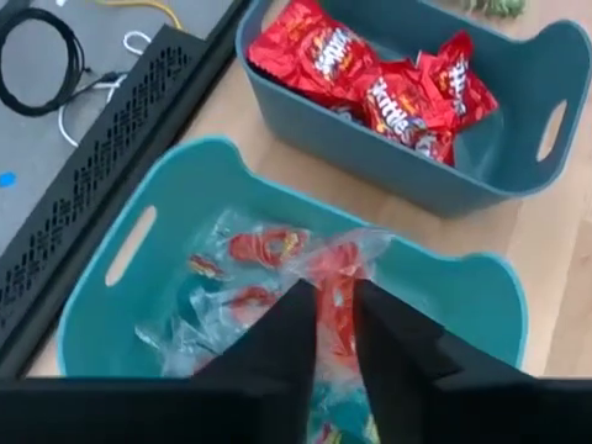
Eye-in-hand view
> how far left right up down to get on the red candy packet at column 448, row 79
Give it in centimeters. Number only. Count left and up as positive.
-9.1, 5.7
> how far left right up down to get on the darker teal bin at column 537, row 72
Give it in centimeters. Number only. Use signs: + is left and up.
-15.1, 6.2
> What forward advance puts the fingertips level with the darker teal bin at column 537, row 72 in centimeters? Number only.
20.1
